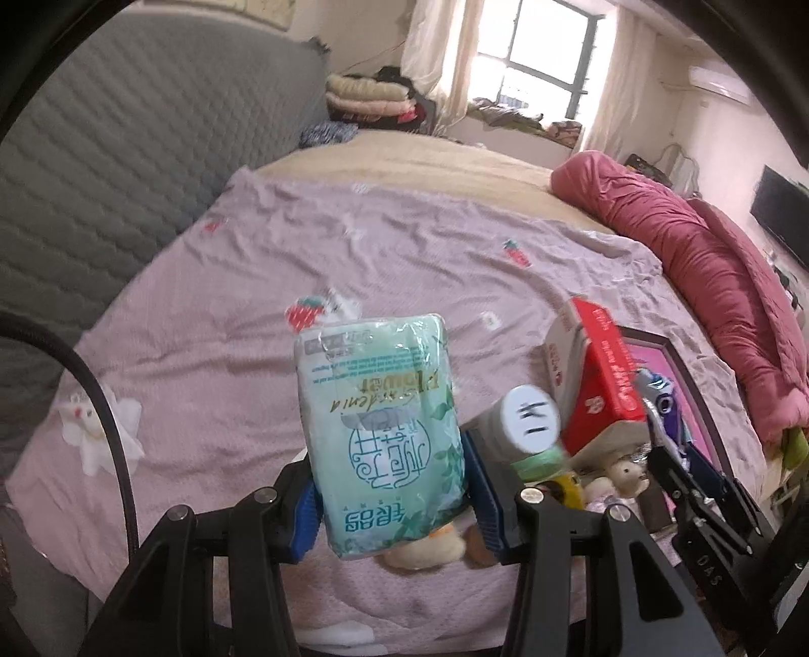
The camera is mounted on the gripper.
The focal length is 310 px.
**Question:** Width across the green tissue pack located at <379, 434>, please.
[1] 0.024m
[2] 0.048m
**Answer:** 2

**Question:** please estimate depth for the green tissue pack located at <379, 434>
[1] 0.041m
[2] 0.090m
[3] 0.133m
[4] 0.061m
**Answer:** 2

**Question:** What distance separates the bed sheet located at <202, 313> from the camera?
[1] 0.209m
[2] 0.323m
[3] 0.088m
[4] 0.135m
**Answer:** 2

